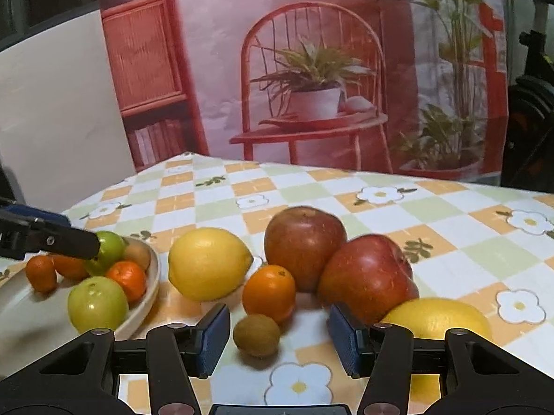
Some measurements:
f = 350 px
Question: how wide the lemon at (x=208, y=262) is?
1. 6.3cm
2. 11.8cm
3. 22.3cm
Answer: 1

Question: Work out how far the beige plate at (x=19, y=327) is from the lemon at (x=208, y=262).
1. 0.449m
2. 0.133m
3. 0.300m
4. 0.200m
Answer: 4

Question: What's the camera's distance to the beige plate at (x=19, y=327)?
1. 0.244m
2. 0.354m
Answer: 1

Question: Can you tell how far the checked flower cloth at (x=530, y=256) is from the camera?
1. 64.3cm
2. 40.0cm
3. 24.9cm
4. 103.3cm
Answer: 3

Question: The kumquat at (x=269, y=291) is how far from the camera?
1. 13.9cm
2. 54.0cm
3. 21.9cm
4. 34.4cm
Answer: 3

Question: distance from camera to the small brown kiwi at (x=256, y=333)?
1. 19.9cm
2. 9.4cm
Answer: 1

